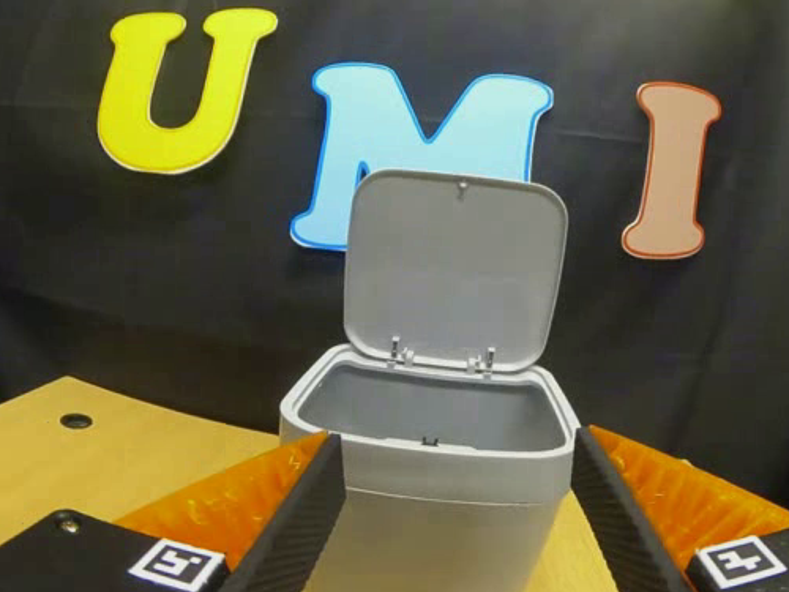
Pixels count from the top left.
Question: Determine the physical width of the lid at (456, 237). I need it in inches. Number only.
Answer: 7.6

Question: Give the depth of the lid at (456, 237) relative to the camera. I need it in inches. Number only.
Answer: 17.1

